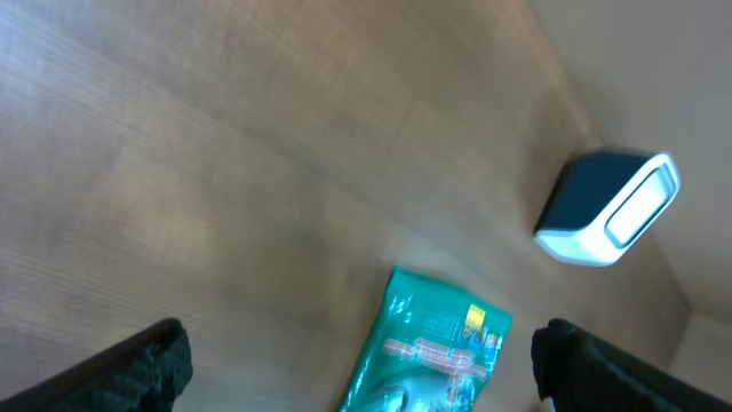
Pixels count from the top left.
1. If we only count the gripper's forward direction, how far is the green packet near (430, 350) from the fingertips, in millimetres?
About 163 millimetres, forward only.
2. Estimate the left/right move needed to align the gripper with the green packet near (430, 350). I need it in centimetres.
It comes to 5.5 centimetres right.
